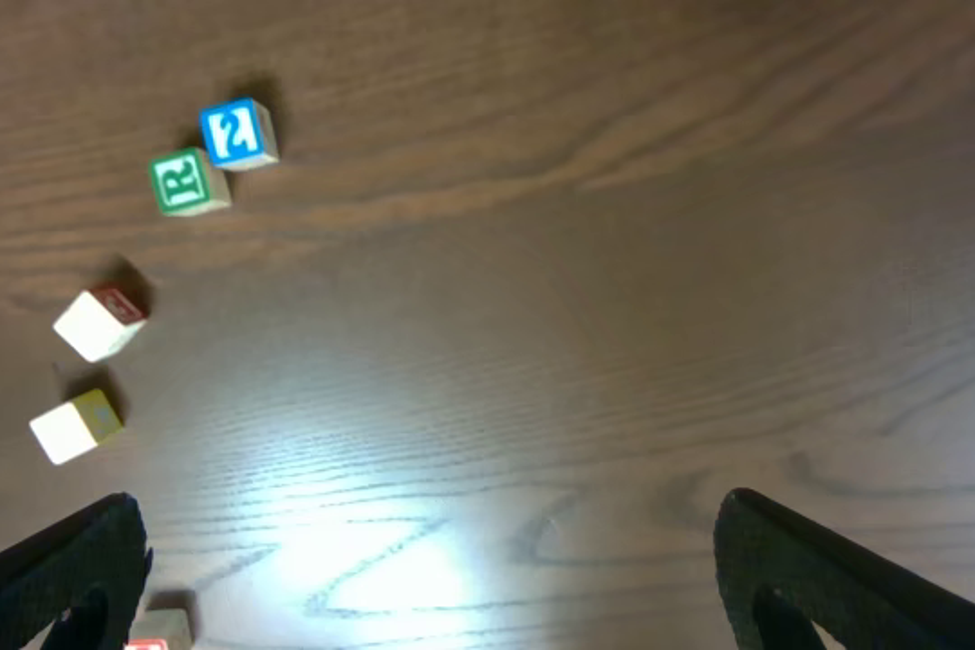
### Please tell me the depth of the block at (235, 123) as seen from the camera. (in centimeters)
Looks like 30.7 centimeters.

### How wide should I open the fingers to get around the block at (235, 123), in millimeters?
35 millimeters

